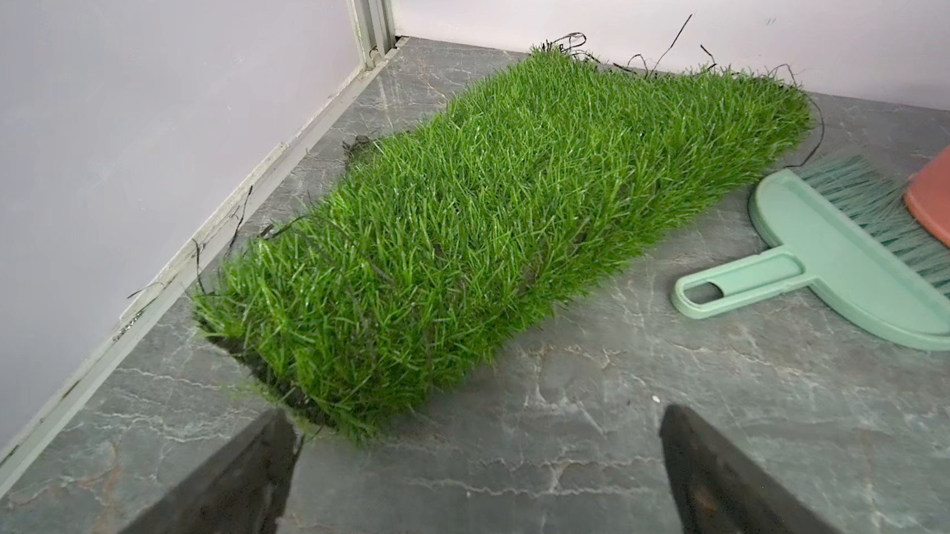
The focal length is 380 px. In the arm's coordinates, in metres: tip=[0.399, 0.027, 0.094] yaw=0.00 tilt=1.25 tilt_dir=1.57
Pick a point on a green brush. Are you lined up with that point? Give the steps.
Green brush: pixel (852, 248)
Spot straight below the gripper: (470, 500)
Error right in the picture: about 0.220 m
Error up in the picture: about 0.108 m
Picture right, in the arm's axes = (cos(yaw), sin(yaw)) = (cos(0.00), sin(0.00)) = (1.000, 0.000)
Picture up, in the arm's axes = (-sin(yaw), cos(yaw)) = (0.000, 1.000)
Move = error right * picture right + error up * picture up = 0.220 * (1.000, 0.000) + 0.108 * (0.000, 1.000) = (0.220, 0.108) m
New position = tip + move = (0.399, 0.027) + (0.220, 0.108) = (0.619, 0.135) m
Length of the move = sqrt(0.220^2 + 0.108^2) = 0.245 m
Lined up (within 0.02 m)? 0.245 >= 0.02, so no
